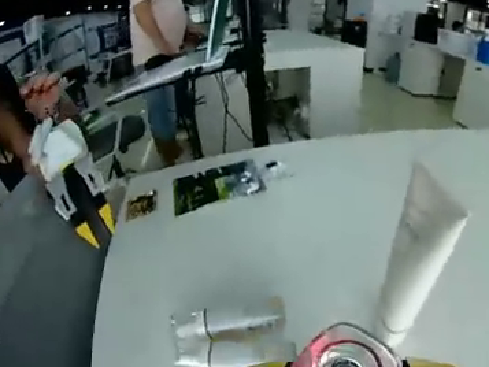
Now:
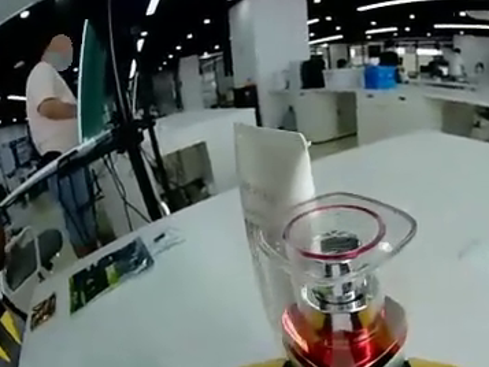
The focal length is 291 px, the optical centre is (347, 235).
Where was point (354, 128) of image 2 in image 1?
[454, 92]
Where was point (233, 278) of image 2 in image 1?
[338, 224]
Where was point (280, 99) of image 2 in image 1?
[388, 42]
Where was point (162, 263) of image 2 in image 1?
[274, 190]
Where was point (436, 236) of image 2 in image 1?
out of view
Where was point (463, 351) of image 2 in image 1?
out of view
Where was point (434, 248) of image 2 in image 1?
out of view
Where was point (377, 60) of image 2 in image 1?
out of view
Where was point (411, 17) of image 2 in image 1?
out of view
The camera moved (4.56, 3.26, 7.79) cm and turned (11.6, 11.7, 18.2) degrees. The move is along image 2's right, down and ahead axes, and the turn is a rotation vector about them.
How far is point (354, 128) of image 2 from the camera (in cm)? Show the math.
In image 1: (454, 92)
Lens distortion: too large to triangulate
Depth ≈ 381.2 cm
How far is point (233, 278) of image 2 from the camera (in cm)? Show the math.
In image 1: (338, 224)
Lens distortion: too large to triangulate
Depth ≈ 31.2 cm
